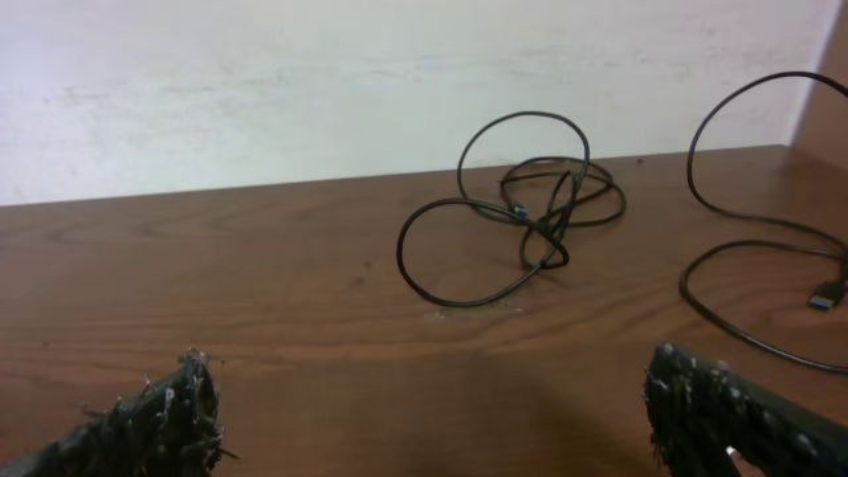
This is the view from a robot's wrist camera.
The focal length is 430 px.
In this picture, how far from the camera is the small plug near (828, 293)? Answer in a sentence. It's roughly 0.342 metres from the lens.
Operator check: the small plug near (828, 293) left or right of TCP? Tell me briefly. Right for the small plug near (828, 293).
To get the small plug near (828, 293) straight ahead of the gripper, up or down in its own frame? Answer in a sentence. Move down.
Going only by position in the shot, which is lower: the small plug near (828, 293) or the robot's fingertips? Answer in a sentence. In the shot, the robot's fingertips appear lower than the small plug near (828, 293).
